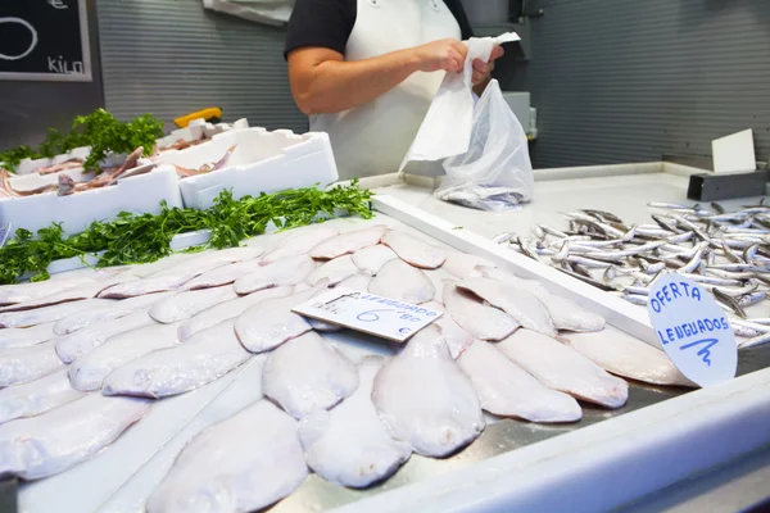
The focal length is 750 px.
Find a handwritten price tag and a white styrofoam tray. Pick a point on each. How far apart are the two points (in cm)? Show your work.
Handwritten price tag: pixel (368, 313), depth ≈ 85.3 cm
White styrofoam tray: pixel (256, 164), depth ≈ 129.6 cm
Difference across the image ≈ 30.3 cm
Depth difference = 129.6 - 85.3 = 44.3 cm
Distance = √(difference across the image² + depth difference²) = √(30.3² + 44.3²) = 53.7 cm
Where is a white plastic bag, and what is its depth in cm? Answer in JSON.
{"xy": [490, 159], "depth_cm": 145.5}
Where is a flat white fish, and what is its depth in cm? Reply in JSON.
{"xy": [180, 366], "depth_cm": 77.9}
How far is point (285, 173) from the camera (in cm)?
132.8
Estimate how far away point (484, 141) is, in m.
1.501
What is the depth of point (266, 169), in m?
1.304
